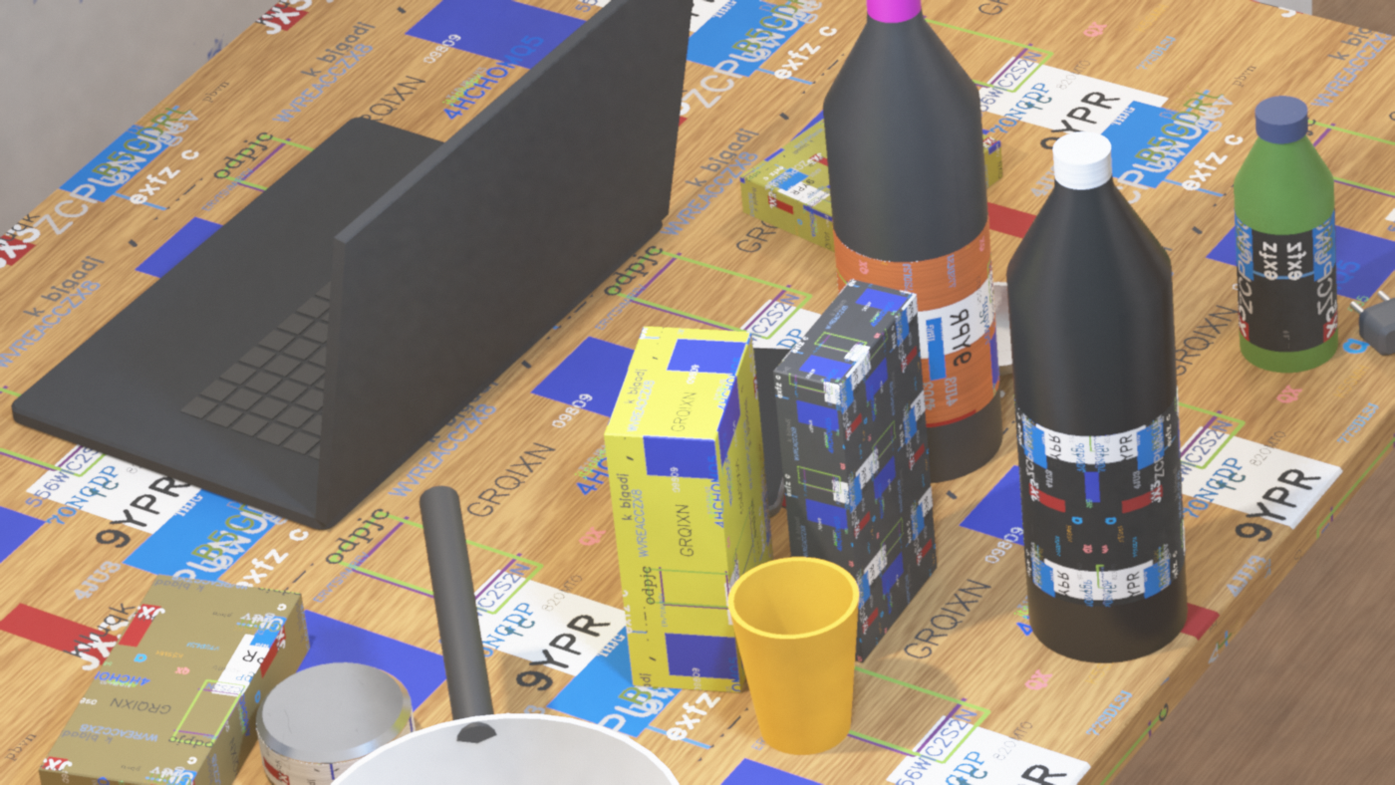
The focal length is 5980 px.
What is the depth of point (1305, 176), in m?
3.413
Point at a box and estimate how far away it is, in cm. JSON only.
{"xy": [860, 451], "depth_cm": 322.8}
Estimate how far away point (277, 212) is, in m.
3.684
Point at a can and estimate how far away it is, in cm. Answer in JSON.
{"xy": [330, 721], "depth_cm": 323.8}
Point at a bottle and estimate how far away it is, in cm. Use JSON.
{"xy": [1285, 244], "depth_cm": 342.7}
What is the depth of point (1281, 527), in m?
3.363
